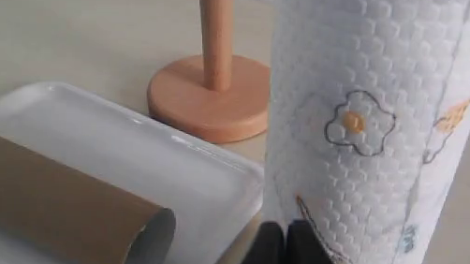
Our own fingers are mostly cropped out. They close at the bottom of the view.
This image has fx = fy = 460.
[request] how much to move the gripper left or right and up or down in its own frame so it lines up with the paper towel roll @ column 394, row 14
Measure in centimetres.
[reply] 3.0cm to the right; 5.7cm up.
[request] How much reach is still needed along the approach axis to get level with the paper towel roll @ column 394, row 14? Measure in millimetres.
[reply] 30mm.
